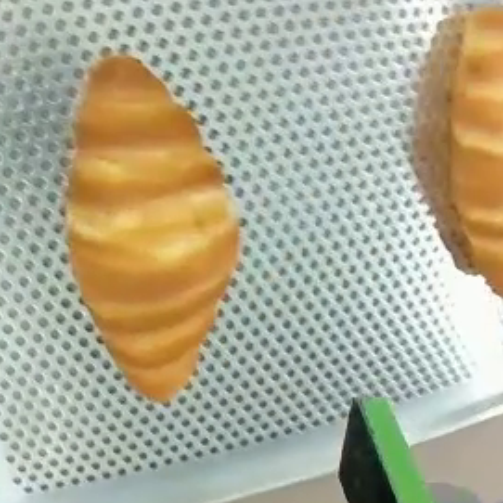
<question>Is the croissant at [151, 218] closest to the left or right edge of the photo?
[a] right [b] left</question>
<answer>b</answer>
<question>If someone blew on the croissant from the side facing away from the middle of the photo, which way would it drift in the image, left or right?
[a] right [b] left</question>
<answer>a</answer>
